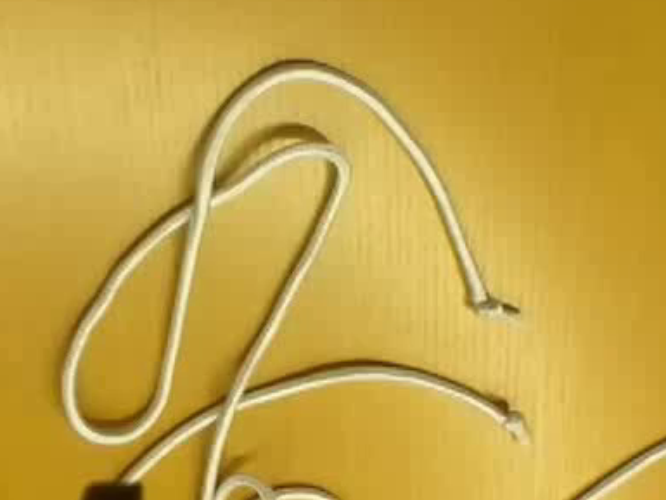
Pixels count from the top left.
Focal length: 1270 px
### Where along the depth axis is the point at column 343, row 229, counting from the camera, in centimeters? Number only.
56.8

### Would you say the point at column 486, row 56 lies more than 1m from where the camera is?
nope

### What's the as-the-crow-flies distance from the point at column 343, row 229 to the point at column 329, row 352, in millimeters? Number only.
60

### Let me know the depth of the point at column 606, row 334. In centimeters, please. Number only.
63.6

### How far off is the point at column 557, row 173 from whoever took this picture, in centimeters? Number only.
59.5

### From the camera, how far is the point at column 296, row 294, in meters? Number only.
0.570

